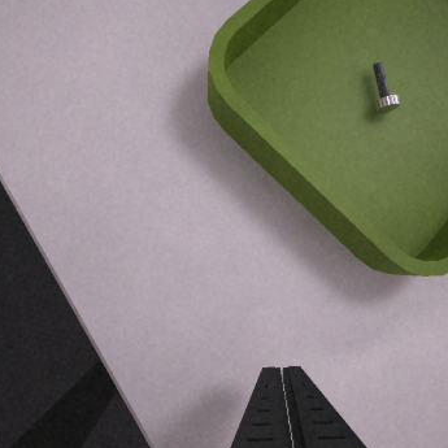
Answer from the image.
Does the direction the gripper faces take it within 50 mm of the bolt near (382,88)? No.
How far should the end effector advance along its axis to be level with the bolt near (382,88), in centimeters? About 6.6 cm.
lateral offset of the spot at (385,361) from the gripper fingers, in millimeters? Right: 47 mm.
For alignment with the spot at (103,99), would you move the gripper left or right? Left.
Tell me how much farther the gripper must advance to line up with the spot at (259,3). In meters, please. About 0.056 m.
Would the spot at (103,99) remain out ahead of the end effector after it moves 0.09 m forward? No.
